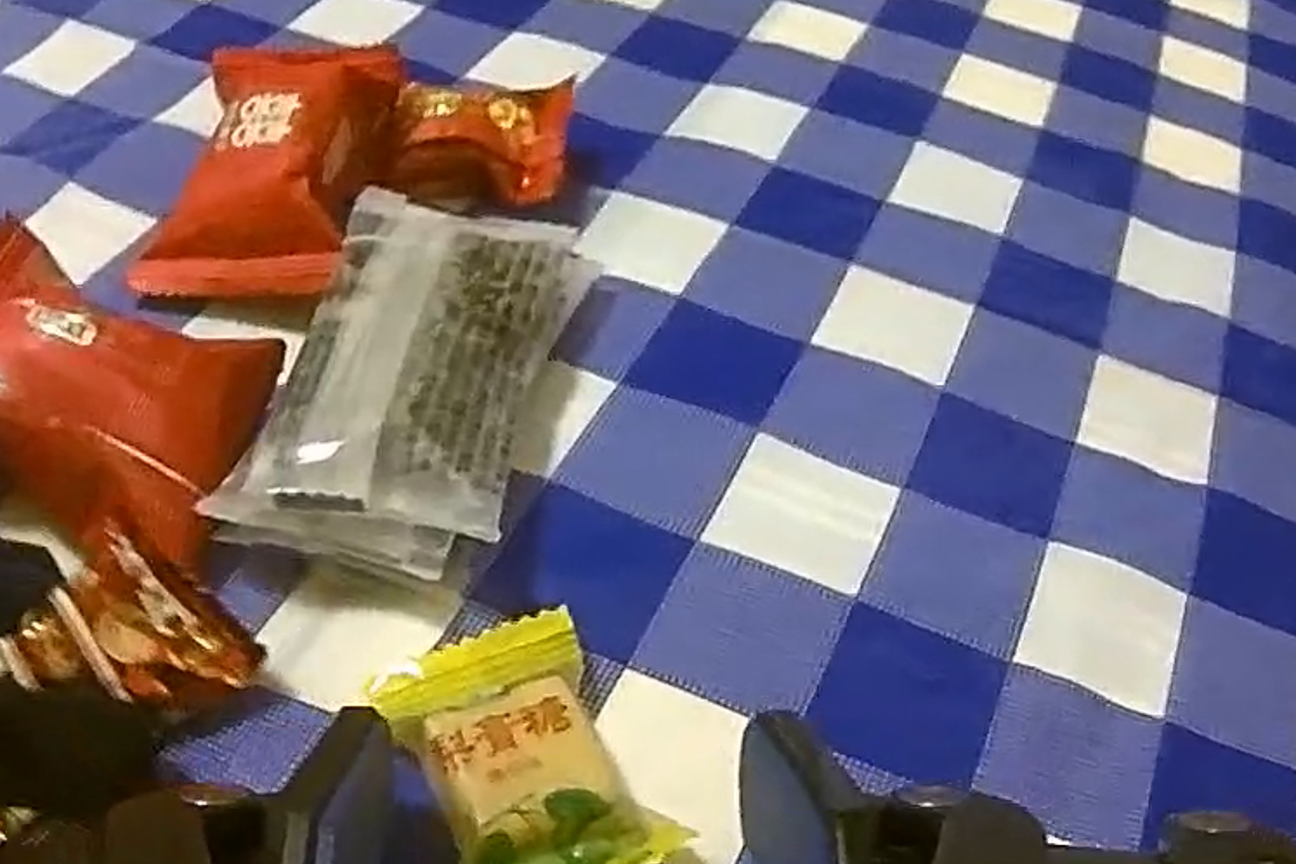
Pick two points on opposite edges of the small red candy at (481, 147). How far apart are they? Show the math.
True size ≈ 3.8 cm
Opposite edges: (391, 147), (566, 147)
Size in the image = 566 − 391 = 175 px
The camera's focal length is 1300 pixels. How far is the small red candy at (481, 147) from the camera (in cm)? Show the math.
Depth = focal length × true size ÷ size in the image = 1300 × 3.8 ÷ 175 = 28.2 cm
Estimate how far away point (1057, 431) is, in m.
0.236
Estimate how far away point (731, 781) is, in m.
0.182
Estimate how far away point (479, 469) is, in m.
0.203
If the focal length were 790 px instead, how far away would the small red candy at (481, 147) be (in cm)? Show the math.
Depth = focal length × true size ÷ size in the image = 790 × 3.8 ÷ 175 = 17.2 cm
